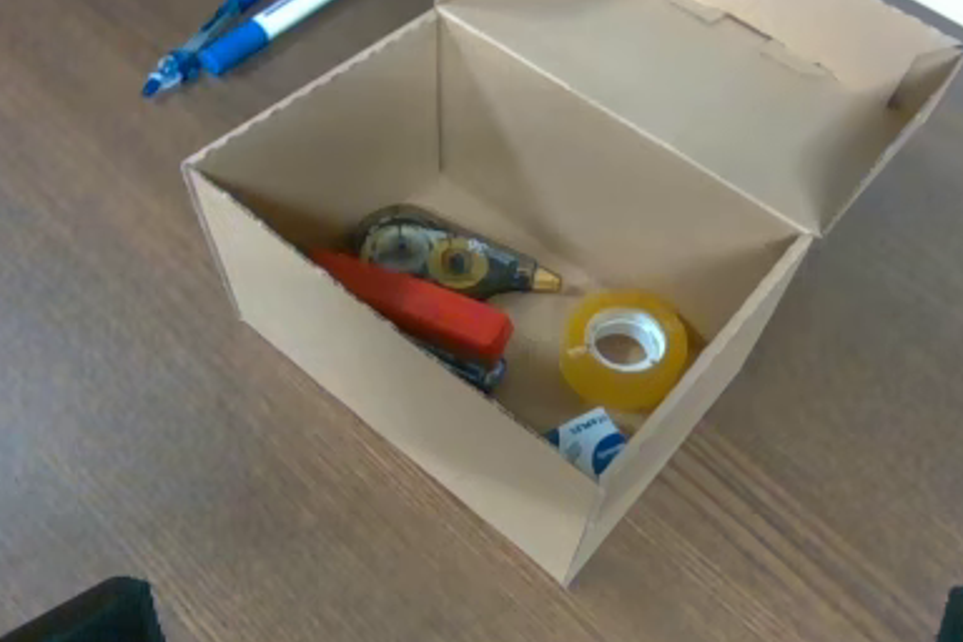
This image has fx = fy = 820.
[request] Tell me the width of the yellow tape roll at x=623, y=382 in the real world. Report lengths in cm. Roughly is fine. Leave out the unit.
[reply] 6
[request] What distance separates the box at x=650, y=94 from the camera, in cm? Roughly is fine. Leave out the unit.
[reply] 34
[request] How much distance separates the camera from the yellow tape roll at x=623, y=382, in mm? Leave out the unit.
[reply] 358
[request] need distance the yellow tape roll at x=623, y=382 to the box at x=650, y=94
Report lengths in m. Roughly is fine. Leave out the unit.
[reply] 0.12
